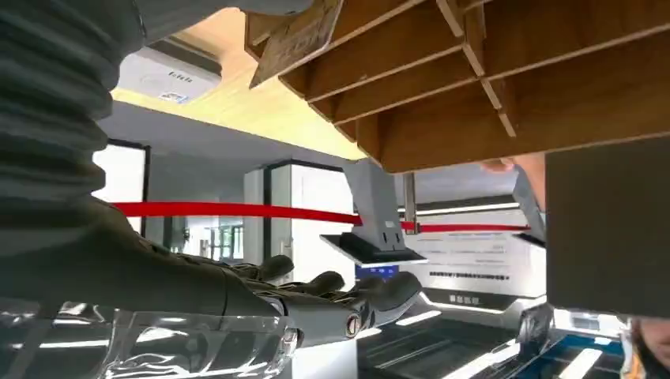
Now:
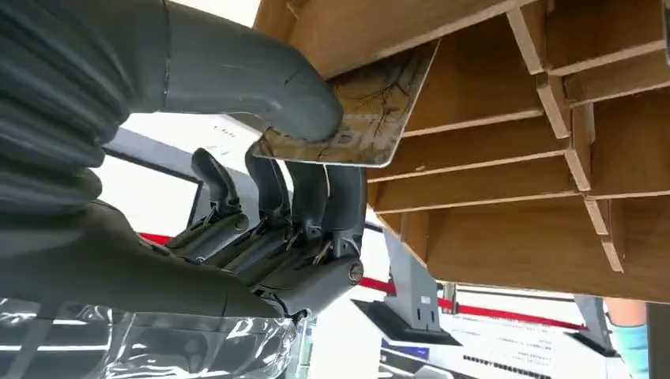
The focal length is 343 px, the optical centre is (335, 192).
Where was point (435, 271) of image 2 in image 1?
[388, 166]
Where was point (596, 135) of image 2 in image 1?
[486, 32]
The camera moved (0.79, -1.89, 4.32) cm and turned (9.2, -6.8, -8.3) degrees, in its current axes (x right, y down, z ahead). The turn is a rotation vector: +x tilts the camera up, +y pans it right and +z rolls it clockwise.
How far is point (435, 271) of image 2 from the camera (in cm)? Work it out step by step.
Same point in image 1: (388, 166)
Lens distortion: small
Corrected for the turn = (388, 166) rotated by (-9.2, 6.8, 8.3) degrees = (430, 232)
Shift in y = 232 - 271 = -39 px
Pixels from centre = 232 - 192 = 40 px
Depth = (focal length * move down - pixels from centre * move ahead) / shift = (343 * (-1.89) - 40 * 4.32) / (-39) = (-648.27 - 172.8) / (-39) = -821.07 / (-39) = 21.1 cm
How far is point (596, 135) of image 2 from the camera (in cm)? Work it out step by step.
Same point in image 1: (486, 32)
Lens distortion: small
Corrected for the turn = (486, 32) rotated by (-9.2, 6.8, 8.3) degrees = (546, 113)
Shift in x = 546 - 596 = -50 px
Pixels from centre = 546 - 335 = 211 px
Depth = (focal length * move right - pixels from centre * move ahead) / shift = (343 * 0.79 - 211 * 4.32) / (-50) = (270.97 - 911.52) / (-50) = -640.55 / (-50) = 12.8 cm
